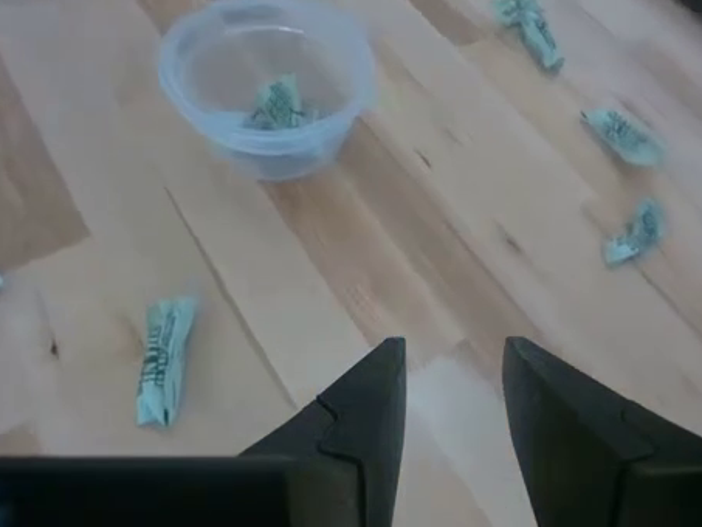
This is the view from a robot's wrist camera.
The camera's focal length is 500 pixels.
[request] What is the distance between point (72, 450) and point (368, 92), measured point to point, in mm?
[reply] Roughly 210 mm.
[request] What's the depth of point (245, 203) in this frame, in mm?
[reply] Roughly 284 mm.
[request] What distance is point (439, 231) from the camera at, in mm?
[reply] Roughly 283 mm.
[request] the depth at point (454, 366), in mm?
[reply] Roughly 245 mm.
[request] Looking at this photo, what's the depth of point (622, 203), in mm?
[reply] Roughly 300 mm.
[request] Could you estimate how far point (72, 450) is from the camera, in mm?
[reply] Roughly 221 mm.
